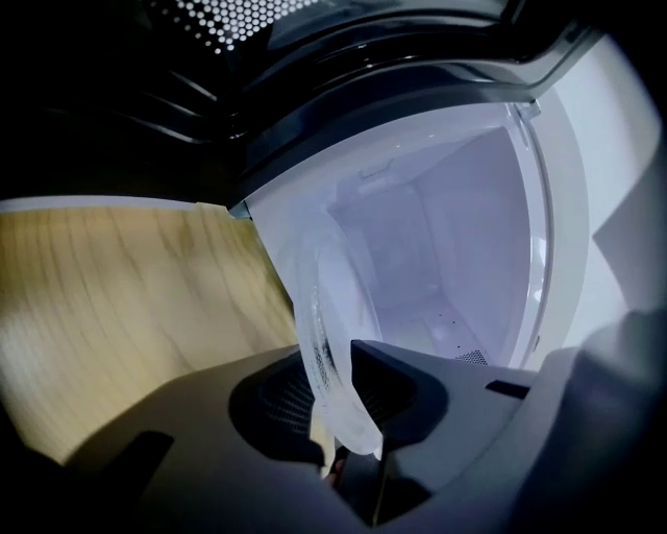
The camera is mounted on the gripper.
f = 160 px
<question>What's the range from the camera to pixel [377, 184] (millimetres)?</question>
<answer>roughly 278 mm</answer>
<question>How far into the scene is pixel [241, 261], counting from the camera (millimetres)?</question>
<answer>roughly 104 mm</answer>
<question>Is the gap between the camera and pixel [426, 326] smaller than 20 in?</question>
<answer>yes</answer>
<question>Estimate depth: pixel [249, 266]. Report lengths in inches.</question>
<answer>roughly 4.3 in</answer>
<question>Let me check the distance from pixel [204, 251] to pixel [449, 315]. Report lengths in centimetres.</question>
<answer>roughly 37.6 cm</answer>
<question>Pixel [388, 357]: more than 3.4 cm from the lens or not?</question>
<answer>yes</answer>
